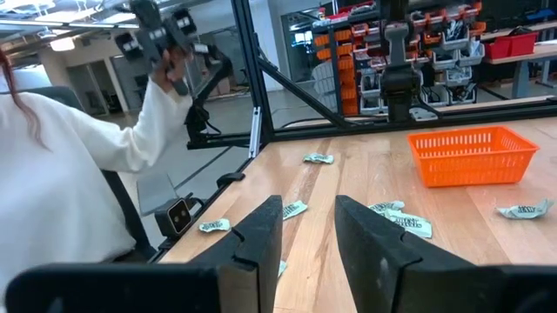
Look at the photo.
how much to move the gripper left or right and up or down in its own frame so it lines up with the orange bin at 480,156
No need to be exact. Right: 27cm, down: 8cm.
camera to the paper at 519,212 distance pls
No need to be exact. About 33cm.
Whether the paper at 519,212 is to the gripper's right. Yes.
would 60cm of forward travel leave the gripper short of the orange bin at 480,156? No.
